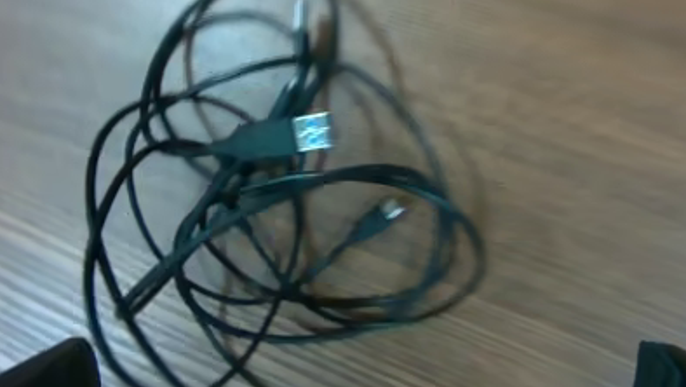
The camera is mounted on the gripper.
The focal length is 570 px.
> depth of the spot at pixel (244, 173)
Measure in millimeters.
about 273 mm
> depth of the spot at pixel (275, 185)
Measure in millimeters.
about 270 mm
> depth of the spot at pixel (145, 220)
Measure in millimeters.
about 305 mm
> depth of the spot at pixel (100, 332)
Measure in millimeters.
about 318 mm
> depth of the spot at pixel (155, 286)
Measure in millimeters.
about 300 mm
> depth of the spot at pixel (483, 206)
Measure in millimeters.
about 258 mm
